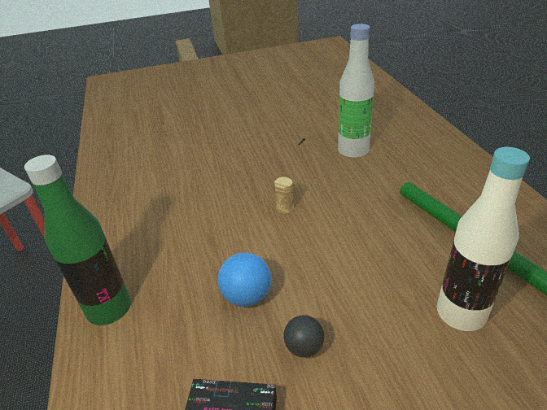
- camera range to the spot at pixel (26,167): 45 cm
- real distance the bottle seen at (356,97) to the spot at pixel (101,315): 52 cm
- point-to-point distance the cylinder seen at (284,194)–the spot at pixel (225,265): 18 cm
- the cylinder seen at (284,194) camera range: 70 cm
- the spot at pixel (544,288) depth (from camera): 55 cm
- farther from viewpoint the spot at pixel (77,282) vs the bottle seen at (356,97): the bottle seen at (356,97)
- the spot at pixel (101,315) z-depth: 56 cm
